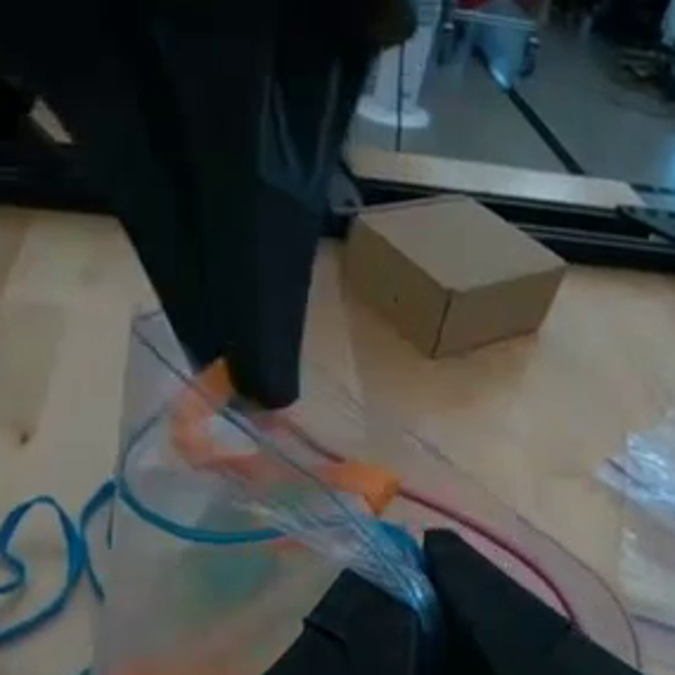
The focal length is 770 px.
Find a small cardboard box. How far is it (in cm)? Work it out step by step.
Location: (446, 268)
Edges: (358, 215), (532, 331)
Apparent size = √((532 − 358)² + (331 − 215)²) = 209 px
Actual size ≈ 14.1 cm
Distance = focal length × actual size / apparent size = 770 × 14.1 / 209 = 51.9 cm
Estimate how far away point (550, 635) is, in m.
0.071
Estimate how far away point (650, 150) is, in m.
3.187
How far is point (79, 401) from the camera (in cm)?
41.0
